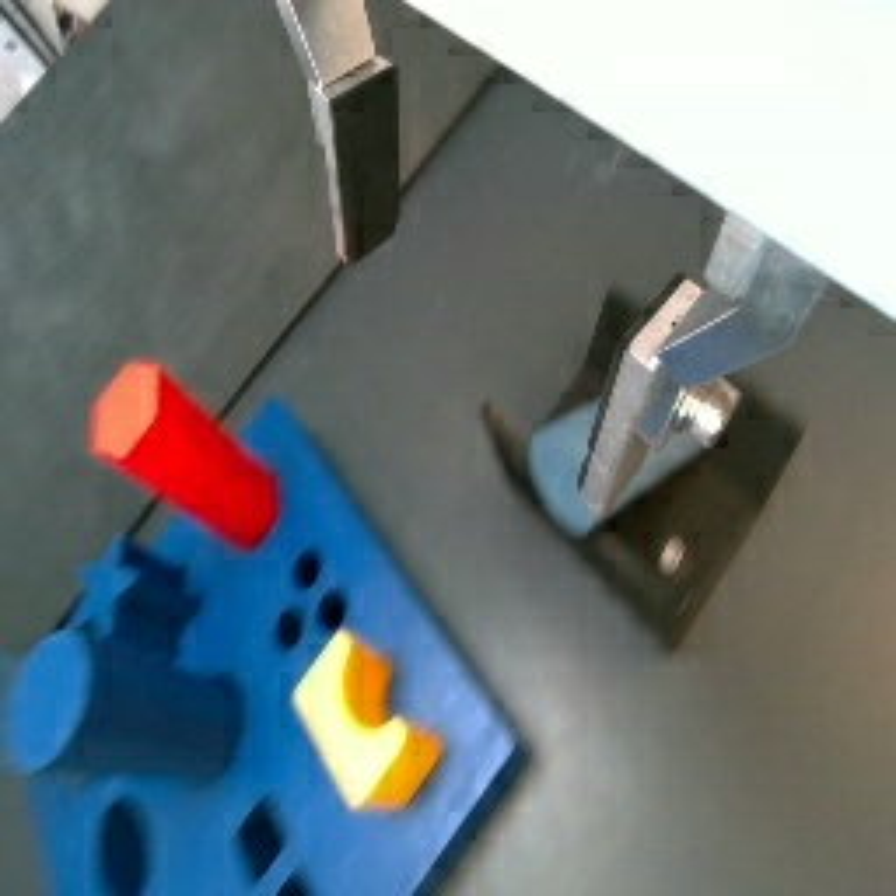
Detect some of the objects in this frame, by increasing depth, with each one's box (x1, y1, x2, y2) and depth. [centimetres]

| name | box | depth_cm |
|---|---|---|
| yellow arch block | [290, 630, 441, 812] | 21.9 |
| blue pegboard | [32, 402, 522, 896] | 29.6 |
| black metal bracket | [483, 294, 802, 648] | 29.7 |

